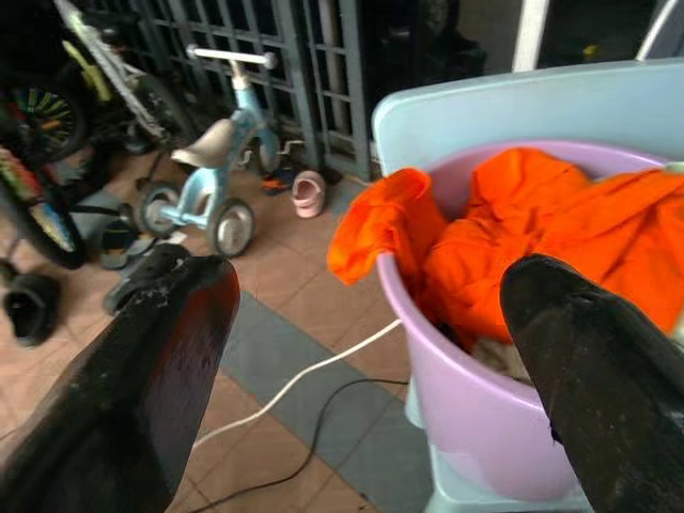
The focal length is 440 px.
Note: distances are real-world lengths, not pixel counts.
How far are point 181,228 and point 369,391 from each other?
0.809 meters

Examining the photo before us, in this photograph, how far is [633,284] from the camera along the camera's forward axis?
311mm

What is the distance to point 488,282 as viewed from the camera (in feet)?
1.194

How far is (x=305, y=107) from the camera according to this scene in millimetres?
1337

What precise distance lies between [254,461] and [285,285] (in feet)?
1.440

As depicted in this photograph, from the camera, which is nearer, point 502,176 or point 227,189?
point 502,176

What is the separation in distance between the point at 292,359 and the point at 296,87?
81.1cm

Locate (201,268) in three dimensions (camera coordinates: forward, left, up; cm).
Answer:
(8.7, 2.9, -0.3)

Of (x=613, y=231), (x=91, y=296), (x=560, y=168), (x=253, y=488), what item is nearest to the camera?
(x=613, y=231)

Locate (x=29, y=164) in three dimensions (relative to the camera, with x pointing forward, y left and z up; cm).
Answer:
(121.3, 88.8, 25.7)

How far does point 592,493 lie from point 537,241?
32.5 centimetres

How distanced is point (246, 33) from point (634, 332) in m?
1.493

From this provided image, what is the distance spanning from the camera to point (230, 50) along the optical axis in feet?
4.750

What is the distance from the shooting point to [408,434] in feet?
2.854

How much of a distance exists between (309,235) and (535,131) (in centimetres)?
84.9

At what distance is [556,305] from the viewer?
0.262ft

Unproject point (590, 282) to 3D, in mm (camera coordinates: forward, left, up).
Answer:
(82, -47, -5)

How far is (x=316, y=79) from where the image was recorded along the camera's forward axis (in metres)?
1.295

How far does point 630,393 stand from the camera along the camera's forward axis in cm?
6.1

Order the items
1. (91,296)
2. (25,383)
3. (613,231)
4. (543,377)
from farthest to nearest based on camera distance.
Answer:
(91,296)
(25,383)
(613,231)
(543,377)

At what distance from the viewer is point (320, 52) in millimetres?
1248

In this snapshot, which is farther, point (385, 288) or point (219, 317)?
point (385, 288)

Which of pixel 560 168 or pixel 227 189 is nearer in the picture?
pixel 560 168
